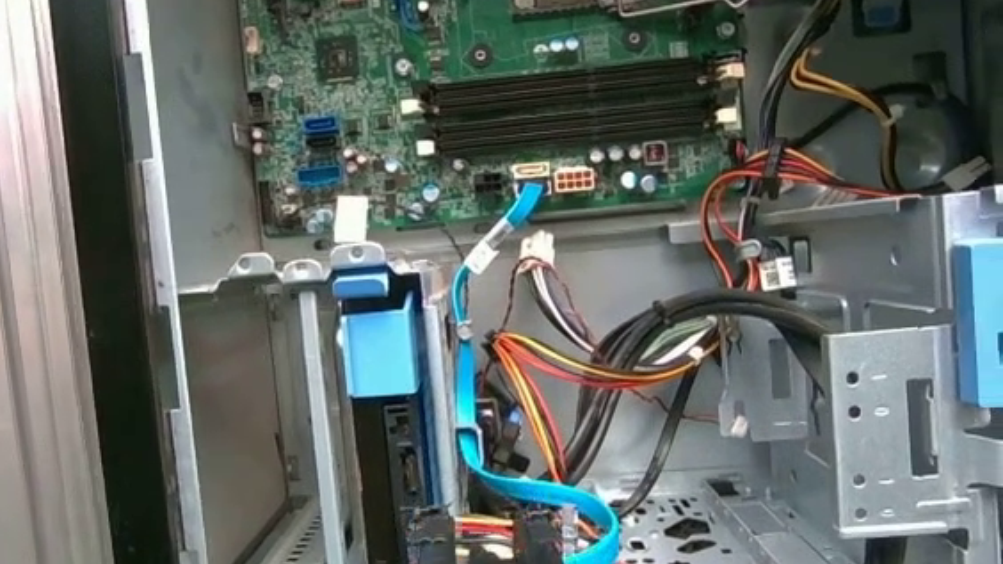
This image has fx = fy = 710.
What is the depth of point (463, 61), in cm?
35.4
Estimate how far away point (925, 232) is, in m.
0.209
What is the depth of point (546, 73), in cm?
34.6
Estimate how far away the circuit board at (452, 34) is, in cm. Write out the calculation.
Physical span ≈ 24.6 cm
Opposite edges: (244, 45), (738, 20)
Span in the image = √((738 − 244)² + (45 − 20)²) = 495 px
Distance = focal length × physical span ÷ span in the image = 710 × 24.6 ÷ 495 = 35.3 cm
